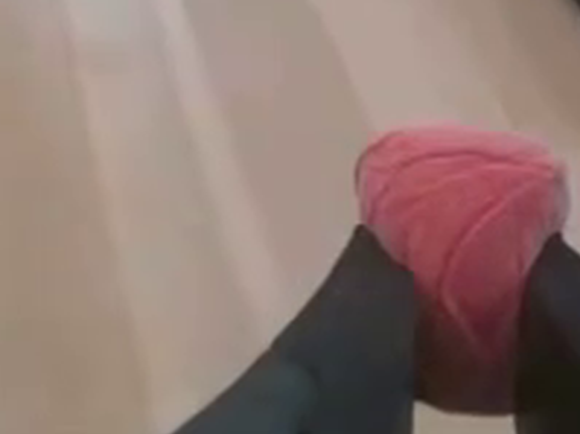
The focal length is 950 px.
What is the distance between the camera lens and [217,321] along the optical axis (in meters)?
0.293

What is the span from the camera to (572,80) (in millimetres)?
353

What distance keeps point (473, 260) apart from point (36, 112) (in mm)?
273

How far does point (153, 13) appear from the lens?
0.375 metres

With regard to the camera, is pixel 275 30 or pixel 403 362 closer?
pixel 403 362

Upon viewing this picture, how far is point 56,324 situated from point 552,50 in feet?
0.687

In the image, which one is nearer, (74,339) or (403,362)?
(403,362)

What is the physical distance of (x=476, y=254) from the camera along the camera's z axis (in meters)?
0.102

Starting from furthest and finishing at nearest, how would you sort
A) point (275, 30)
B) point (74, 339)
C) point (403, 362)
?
1. point (275, 30)
2. point (74, 339)
3. point (403, 362)

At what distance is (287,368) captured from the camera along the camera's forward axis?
73mm

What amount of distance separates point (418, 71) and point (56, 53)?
0.137 metres

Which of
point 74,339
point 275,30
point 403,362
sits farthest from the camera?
point 275,30

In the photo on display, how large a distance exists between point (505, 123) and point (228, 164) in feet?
0.335

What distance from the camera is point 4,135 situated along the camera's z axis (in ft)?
1.123

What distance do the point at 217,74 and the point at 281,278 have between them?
95 millimetres

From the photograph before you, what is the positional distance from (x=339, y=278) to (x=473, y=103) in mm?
269

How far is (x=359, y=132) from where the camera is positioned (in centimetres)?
34.0

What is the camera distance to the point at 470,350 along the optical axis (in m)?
0.102

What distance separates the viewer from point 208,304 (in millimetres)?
297

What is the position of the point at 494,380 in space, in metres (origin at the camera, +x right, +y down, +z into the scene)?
(0.022, 0.018, 0.103)

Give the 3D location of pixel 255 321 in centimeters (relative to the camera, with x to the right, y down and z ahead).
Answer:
(-1.0, 3.1, 29.3)

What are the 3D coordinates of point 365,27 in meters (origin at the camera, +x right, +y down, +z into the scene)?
(0.031, -0.075, 0.371)
